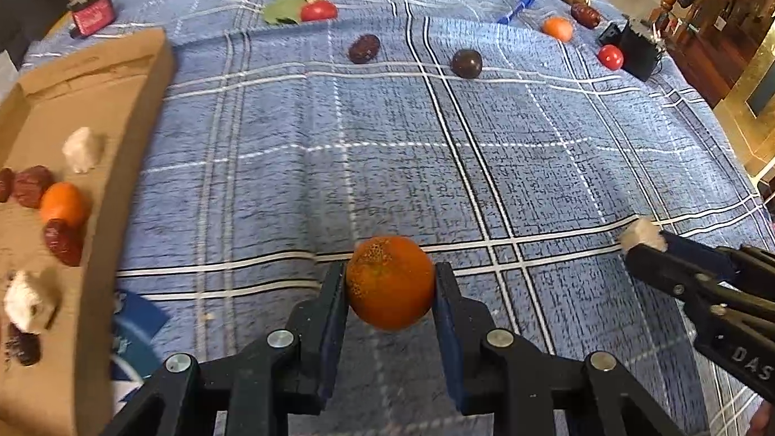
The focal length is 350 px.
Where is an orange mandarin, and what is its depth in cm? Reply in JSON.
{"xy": [390, 281], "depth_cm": 9.9}
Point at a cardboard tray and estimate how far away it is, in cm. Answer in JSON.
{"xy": [128, 118], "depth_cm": 15.9}
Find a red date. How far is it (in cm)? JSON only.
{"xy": [364, 48], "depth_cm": 25.2}
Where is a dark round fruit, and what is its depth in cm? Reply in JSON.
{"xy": [466, 63], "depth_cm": 25.4}
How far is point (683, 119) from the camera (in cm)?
28.1
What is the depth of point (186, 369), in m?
0.059
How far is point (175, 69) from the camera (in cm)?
23.8
